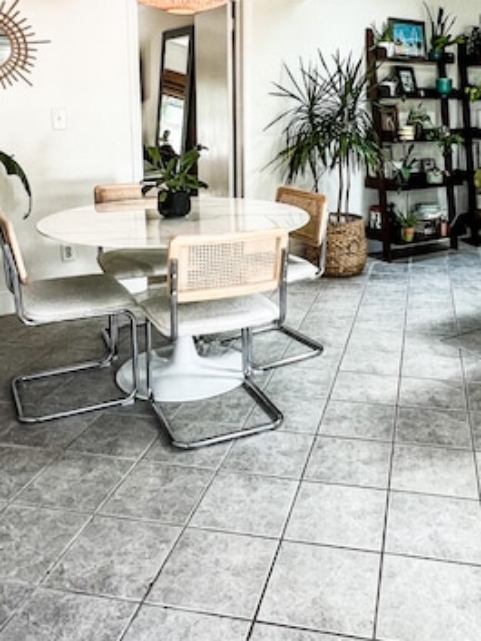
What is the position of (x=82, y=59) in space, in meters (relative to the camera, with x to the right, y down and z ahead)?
(-0.95, -1.63, 3.83)

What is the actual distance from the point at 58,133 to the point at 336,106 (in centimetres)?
203

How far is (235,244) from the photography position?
2.36 metres

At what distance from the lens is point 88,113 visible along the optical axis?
12.9ft

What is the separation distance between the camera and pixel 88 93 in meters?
3.90

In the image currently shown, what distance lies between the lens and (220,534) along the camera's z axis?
80.3 inches

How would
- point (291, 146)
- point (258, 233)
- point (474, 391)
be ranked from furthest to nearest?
point (291, 146), point (474, 391), point (258, 233)

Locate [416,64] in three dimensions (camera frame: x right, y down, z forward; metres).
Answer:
(1.50, -2.19, 4.98)

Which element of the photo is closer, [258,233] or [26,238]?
[258,233]

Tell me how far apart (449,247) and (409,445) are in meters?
3.26

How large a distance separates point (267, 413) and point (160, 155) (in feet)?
4.27

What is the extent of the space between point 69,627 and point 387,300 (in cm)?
281

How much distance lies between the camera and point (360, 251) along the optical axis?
457 centimetres

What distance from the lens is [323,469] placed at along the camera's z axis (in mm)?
2336

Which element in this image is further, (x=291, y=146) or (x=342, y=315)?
(x=291, y=146)

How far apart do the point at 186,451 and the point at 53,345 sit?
1354 millimetres

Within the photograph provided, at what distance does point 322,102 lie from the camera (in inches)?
182

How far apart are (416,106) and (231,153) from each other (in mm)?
1753

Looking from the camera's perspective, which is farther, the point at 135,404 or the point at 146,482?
the point at 135,404

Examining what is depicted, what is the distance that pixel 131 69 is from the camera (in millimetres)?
3984

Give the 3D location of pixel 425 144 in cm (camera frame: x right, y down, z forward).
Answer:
(163, -157, 525)

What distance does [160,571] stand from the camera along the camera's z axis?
1.91 m

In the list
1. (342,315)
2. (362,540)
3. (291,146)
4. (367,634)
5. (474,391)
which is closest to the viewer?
(367,634)
